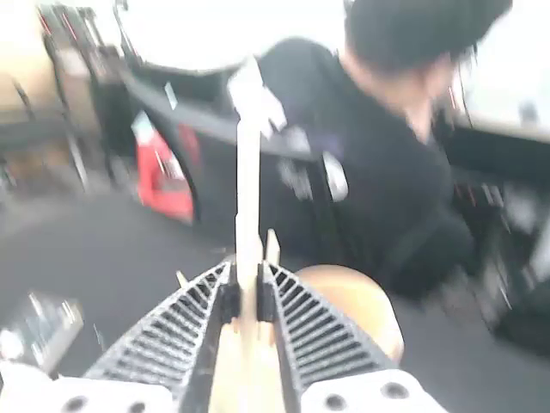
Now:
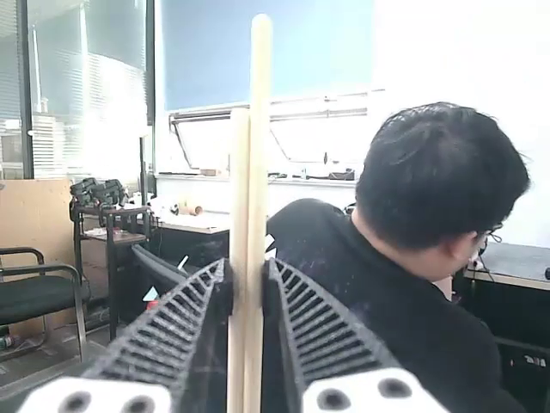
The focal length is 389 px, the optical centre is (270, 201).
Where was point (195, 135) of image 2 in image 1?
out of view
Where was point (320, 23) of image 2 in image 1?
out of view
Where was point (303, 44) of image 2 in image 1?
out of view
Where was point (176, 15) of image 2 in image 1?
out of view
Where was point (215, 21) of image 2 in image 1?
out of view
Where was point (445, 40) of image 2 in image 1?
out of view
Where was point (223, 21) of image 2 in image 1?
out of view
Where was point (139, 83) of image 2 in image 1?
out of view
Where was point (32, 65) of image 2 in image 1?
out of view
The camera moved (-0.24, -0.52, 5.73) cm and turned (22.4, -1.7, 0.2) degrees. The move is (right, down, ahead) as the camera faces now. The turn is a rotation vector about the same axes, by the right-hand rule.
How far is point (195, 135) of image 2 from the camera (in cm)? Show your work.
Match in image 1: out of view, so can't triangulate
Depth ≈ 312.1 cm
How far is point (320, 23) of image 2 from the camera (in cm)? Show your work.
Match in image 1: out of view, so can't triangulate
Depth ≈ 245.1 cm
